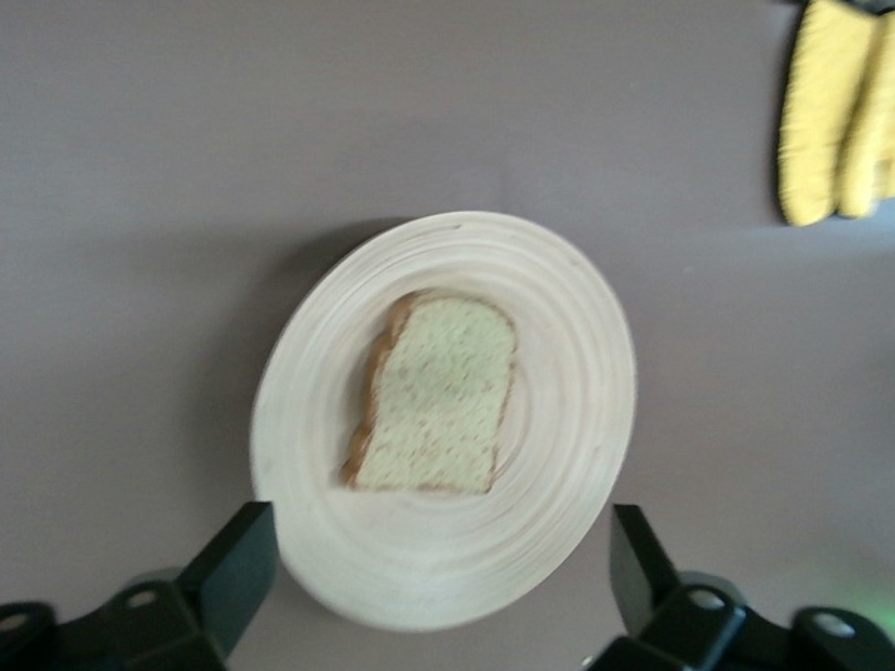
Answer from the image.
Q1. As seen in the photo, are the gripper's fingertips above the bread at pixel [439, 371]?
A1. no

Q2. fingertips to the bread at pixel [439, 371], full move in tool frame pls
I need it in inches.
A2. 0.7 in left; 0.3 in up; 9.4 in forward

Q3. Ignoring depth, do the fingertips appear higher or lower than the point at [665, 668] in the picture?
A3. higher

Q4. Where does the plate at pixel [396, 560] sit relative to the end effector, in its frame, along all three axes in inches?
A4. 2.0 in left; 5.3 in down; 9.5 in forward

